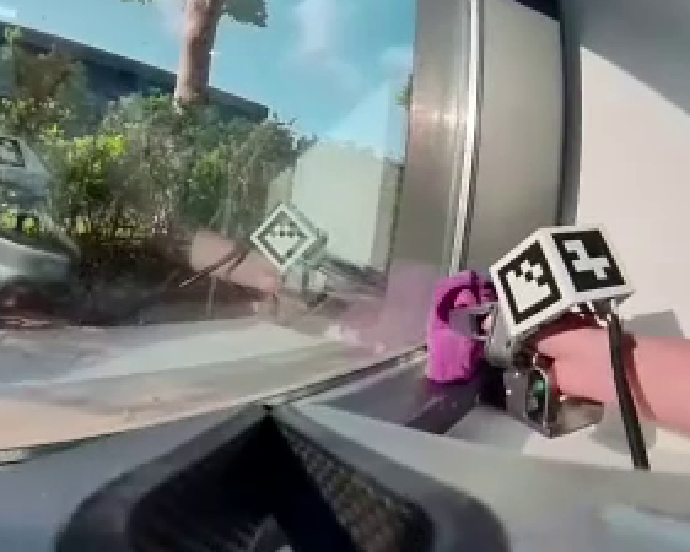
the cloth at (453,356) z-depth	40.4 centimeters
spatial distance the cloth at (453,356) to the spot at pixel (413,477)	34.9 centimeters
shallower of the spot at pixel (175,528) and the spot at pixel (411,273)	The spot at pixel (175,528)
the spot at pixel (494,364) distance from lens	33.4 centimeters
3D distance between the spot at pixel (494,364) and the spot at pixel (585,209)	28.7 centimeters
the spot at pixel (470,35) depth value	49.7 centimeters
the spot at pixel (413,477) z distance from camera	7.3 centimeters
distance camera to the spot at pixel (585,209)	47.3 centimeters
